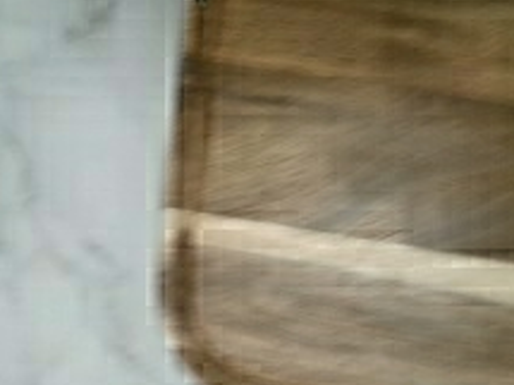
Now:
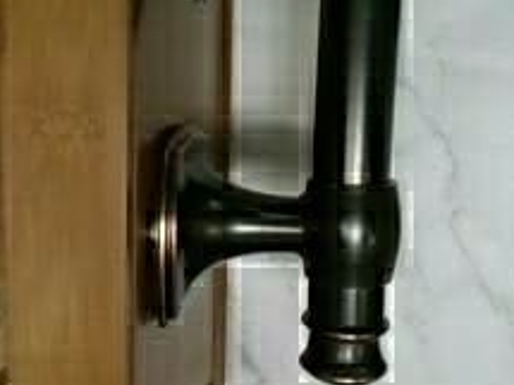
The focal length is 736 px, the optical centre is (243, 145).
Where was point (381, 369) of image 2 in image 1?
out of view
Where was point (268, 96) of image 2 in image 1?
out of view
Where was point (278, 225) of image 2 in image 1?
out of view
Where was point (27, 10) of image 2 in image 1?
out of view
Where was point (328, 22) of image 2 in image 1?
out of view
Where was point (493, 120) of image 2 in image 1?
[51, 129]
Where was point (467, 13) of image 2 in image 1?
[25, 52]
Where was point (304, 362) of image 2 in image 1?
out of view
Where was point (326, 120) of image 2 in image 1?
out of view
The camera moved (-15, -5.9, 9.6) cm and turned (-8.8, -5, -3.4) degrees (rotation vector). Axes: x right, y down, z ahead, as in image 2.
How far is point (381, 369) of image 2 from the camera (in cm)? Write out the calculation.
In image 1: out of view, so can't triangulate
Depth by eye ≈ 20.2 cm
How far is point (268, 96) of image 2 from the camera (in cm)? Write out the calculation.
In image 1: out of view, so can't triangulate
Depth by eye ≈ 27.7 cm
